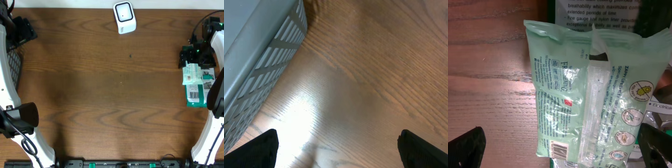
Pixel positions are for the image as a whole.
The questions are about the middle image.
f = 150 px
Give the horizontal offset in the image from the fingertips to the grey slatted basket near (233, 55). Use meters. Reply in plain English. Seen from the wrist camera, the grey slatted basket near (233, 55) is offset from the fingertips by 0.074 meters to the left.
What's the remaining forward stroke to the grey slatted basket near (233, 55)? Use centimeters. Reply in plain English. Ignoring sideways offset, the grey slatted basket near (233, 55) is ahead of the fingertips along the gripper's axis by 3.5 centimeters.
